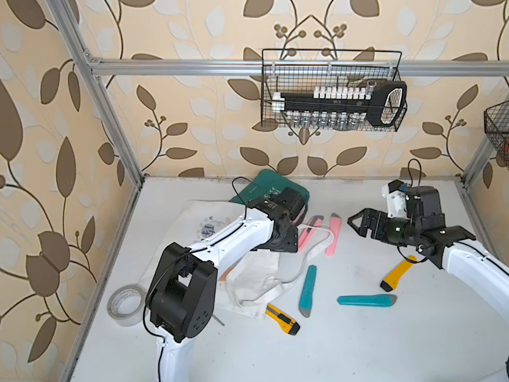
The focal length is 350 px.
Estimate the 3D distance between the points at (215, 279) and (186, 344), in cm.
12.6
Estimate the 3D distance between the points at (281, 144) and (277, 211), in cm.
51.9
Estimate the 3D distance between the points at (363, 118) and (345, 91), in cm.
9.8
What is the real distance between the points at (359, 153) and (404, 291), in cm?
48.5
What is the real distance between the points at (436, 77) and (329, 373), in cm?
83.7
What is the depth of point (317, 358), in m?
0.852
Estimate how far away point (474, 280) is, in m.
0.555
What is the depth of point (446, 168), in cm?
123.0
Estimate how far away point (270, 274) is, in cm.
97.5
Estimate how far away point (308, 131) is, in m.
1.114
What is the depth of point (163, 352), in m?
0.575
